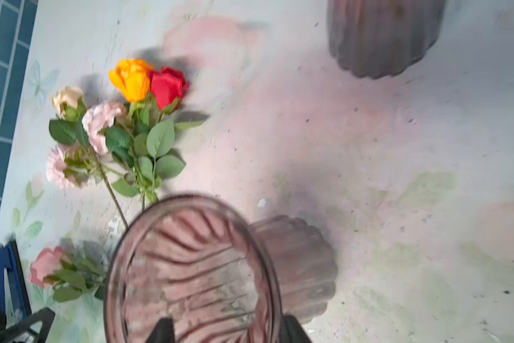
left or right: which way should the red rose near (169,84) move to be centred horizontally in the shot?
right
Is the red rose near (169,84) more than 30 mm in width? (Y/N)
Y
